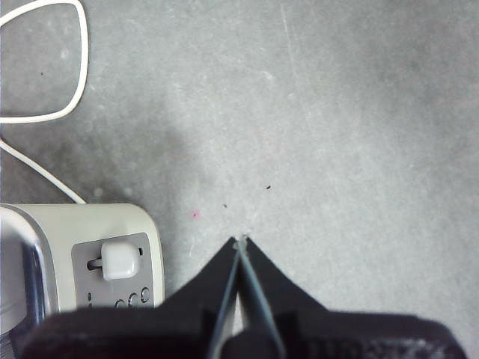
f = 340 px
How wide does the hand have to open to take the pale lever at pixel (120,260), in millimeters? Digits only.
28
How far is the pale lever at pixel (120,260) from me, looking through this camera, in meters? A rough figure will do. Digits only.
0.25
